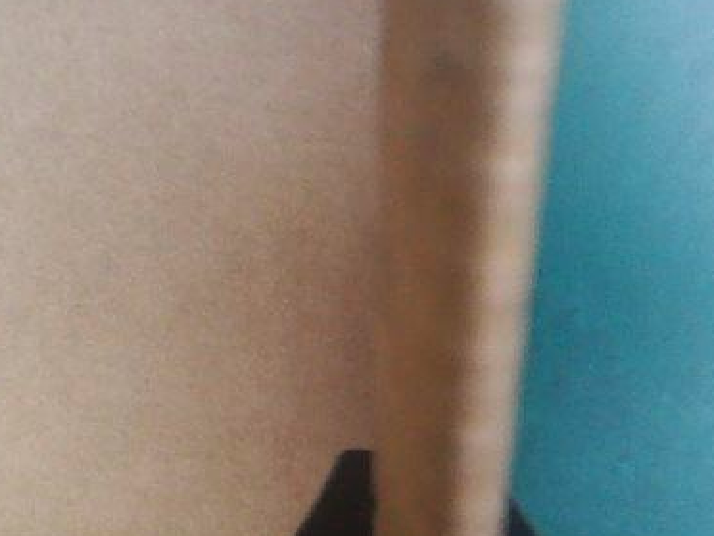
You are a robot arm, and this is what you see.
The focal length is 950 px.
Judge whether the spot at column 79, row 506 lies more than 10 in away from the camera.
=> No.
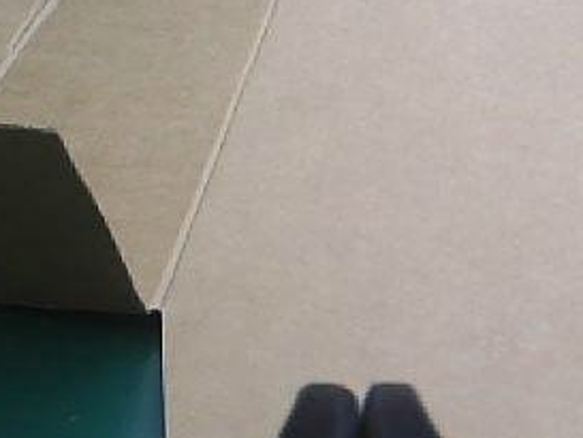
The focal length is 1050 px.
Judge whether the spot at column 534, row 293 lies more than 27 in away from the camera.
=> No.
